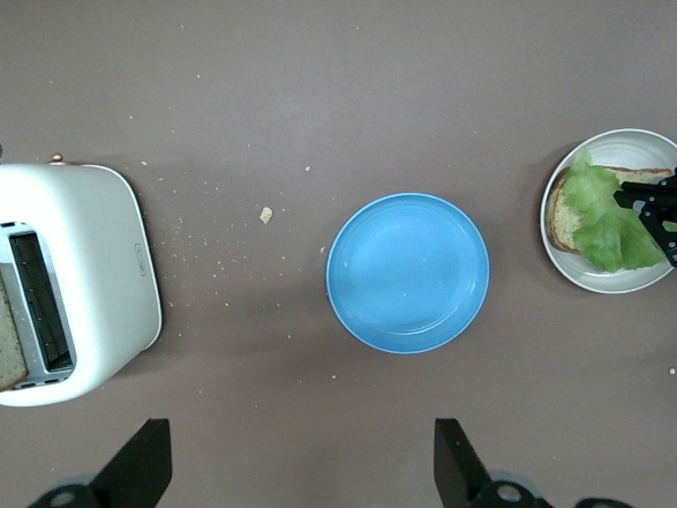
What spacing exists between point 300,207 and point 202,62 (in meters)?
0.20

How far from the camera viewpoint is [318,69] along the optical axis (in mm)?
527

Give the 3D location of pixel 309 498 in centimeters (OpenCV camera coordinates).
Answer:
(-4.0, 33.7, 61.0)

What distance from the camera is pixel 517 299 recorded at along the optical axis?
0.58 m

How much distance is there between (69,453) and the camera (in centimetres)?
58.7

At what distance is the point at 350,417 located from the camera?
0.59m

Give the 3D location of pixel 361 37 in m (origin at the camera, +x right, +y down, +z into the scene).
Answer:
(0.027, -0.253, 0.523)

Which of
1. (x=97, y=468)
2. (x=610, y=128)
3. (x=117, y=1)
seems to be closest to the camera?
(x=117, y=1)

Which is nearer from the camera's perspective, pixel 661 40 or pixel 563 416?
pixel 661 40

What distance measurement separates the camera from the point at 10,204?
14.88 inches

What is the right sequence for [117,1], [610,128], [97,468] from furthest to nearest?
[97,468] > [610,128] > [117,1]

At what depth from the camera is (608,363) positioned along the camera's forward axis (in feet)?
1.95

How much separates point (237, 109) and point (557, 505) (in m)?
0.69

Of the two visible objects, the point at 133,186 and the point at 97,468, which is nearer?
the point at 133,186

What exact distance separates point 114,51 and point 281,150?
0.22 metres

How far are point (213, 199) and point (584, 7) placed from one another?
1.621 feet

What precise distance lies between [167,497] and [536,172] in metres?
0.65

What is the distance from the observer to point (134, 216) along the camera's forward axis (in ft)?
1.69

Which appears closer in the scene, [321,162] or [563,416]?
[321,162]

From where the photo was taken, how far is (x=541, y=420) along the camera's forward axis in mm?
605

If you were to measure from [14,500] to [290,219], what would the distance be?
538 millimetres

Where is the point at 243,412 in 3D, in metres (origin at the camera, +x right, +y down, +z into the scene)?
(-0.126, 0.210, 0.587)

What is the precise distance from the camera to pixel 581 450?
2.013 feet
